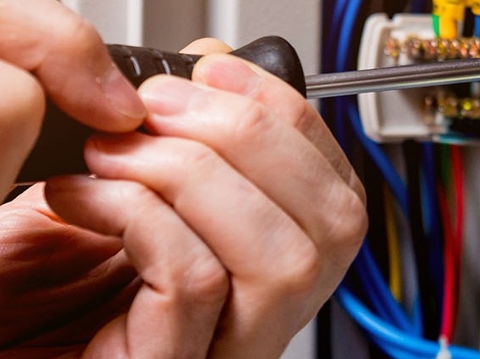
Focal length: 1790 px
The distance from the spot at <440, 251> to the black screwdriver handle near <139, 68> is 227 millimetres.
The distance from the yellow wire near <393, 254> to the blue wire near <432, 221> is 21 millimetres.
The distance from the screwdriver near <314, 84> to the spot at <391, 224> is 179 millimetres.
The distance from the electrical wire near <453, 238> to the spot at <468, 163> is 29 millimetres.
Between the black screwdriver handle near <139, 68> and the yellow wire near <393, 254>, the nearer to the camera turns out to be the black screwdriver handle.
Out of the electrical wire near <453, 238> and the screwdriver near <314, 84>, closest to the camera is the screwdriver.
